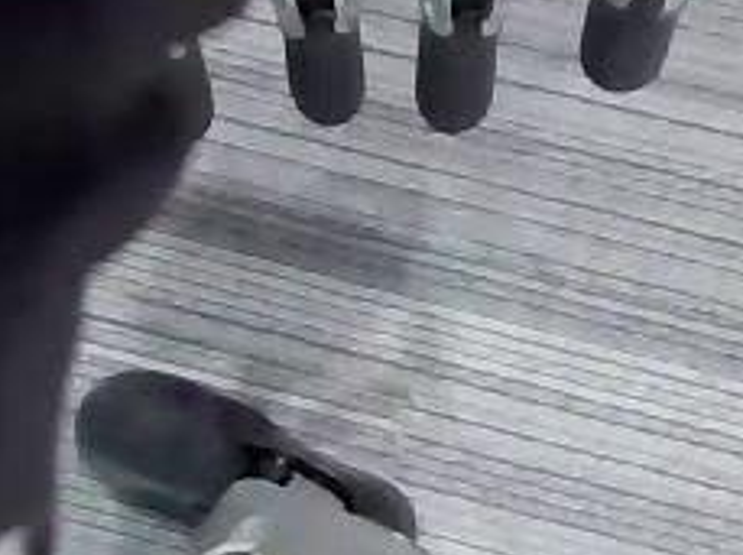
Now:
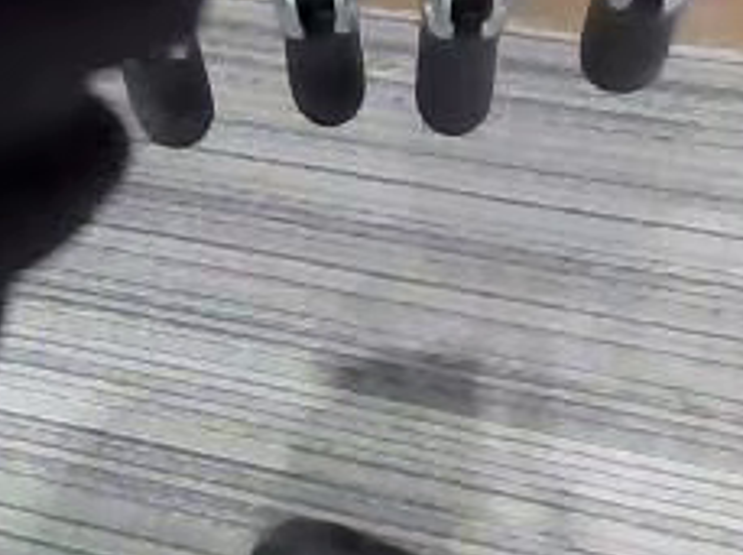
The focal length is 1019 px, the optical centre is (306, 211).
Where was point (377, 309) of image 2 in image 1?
[233, 159]
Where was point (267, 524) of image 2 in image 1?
[102, 374]
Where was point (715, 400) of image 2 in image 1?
[568, 269]
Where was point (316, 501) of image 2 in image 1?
[153, 352]
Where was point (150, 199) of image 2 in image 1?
out of view
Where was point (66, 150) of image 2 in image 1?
on the gripper
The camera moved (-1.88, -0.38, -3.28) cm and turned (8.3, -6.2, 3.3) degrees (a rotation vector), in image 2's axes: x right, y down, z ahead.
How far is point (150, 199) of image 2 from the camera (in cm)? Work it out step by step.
Match in image 1: out of view, so can't triangulate
Depth: about 61.5 cm
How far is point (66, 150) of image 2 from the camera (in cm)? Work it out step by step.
Match in image 1: it moves with the camera, so can't triangulate
Depth: about 6.3 cm
